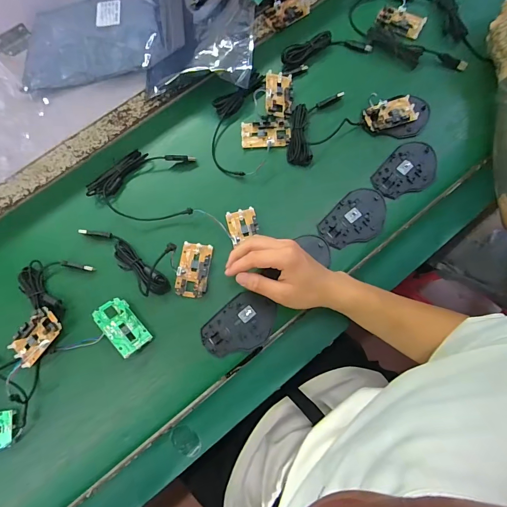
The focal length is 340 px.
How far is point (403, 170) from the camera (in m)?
0.513
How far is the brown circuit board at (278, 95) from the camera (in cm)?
54.6
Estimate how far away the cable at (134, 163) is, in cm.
51.3
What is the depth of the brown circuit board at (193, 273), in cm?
48.1
